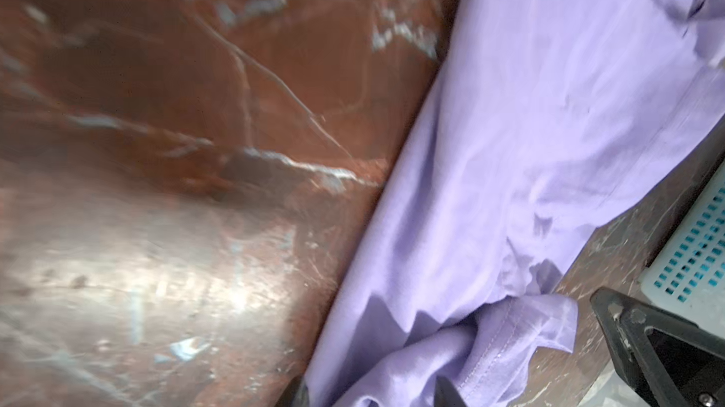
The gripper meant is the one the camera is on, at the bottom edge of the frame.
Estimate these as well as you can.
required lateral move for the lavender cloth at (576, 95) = Right.
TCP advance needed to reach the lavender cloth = 4 inches.
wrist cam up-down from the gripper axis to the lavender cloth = Up 2 inches.
